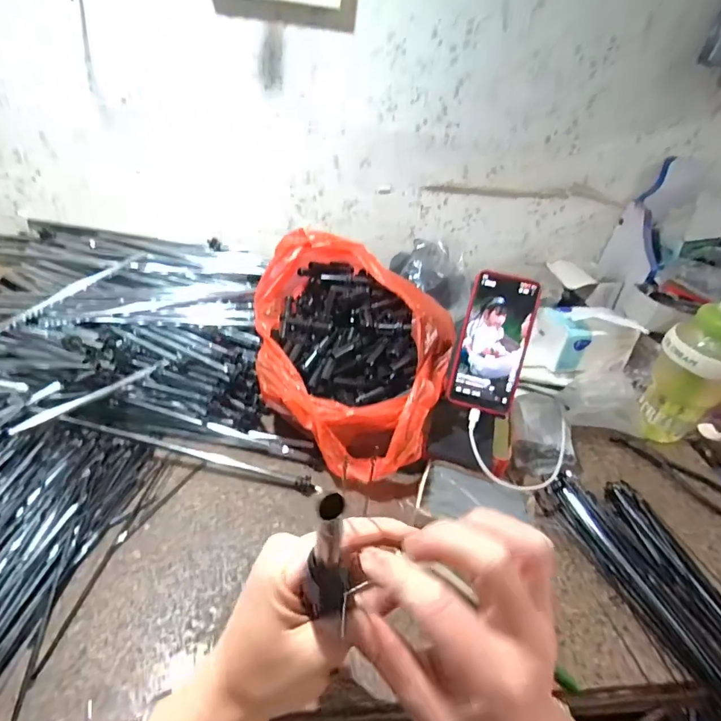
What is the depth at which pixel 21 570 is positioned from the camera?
42.2 centimetres

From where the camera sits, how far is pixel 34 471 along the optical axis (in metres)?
0.489

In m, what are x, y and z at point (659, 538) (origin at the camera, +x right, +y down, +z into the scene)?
(0.350, 0.209, 0.536)

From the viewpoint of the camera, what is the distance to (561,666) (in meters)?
0.433

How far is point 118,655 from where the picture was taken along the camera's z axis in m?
0.395

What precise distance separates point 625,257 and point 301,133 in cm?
64.2

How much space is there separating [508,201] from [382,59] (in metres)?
0.325

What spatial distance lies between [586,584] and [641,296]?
0.522 m

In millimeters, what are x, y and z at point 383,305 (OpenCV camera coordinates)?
(32, -77, 631)

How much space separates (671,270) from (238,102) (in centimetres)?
79.1

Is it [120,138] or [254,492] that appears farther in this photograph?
[120,138]

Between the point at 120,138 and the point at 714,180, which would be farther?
the point at 714,180

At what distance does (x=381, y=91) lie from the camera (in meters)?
0.681

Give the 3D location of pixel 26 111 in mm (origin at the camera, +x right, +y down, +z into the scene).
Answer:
(-482, -360, 635)

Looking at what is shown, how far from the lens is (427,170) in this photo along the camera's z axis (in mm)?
766

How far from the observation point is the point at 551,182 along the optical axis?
81.4cm

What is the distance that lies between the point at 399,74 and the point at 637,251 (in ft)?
1.750

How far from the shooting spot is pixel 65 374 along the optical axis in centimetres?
53.5

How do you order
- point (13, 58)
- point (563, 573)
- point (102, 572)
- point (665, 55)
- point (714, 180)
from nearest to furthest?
point (102, 572) → point (563, 573) → point (13, 58) → point (665, 55) → point (714, 180)

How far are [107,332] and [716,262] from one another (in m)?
1.025

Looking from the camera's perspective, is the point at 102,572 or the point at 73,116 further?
the point at 73,116

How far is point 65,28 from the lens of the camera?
0.588 m

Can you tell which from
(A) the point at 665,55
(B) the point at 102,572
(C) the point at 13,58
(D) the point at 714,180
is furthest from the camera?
(D) the point at 714,180
